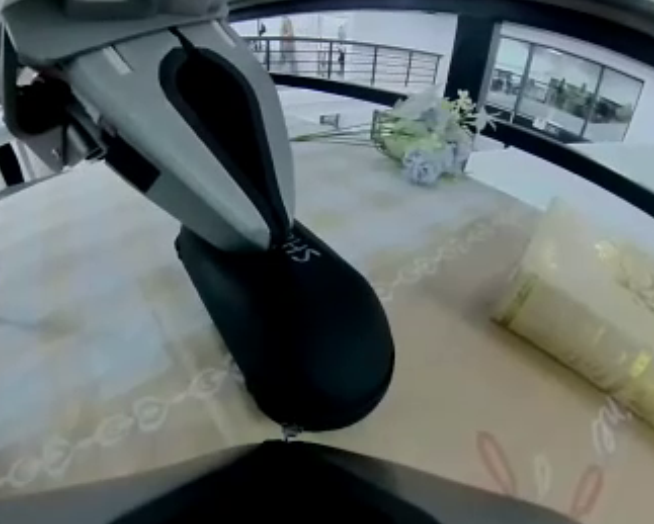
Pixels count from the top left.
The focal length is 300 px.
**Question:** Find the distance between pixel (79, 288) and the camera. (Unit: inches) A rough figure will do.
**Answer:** ~7in

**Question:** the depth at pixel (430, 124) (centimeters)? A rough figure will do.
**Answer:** ~31cm

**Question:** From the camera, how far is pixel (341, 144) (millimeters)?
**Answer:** ~443mm

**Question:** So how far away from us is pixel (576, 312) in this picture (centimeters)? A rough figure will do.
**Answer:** ~14cm

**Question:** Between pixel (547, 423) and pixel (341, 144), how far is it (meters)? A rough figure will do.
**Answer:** ~0.41m

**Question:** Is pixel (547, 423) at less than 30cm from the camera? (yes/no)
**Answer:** yes

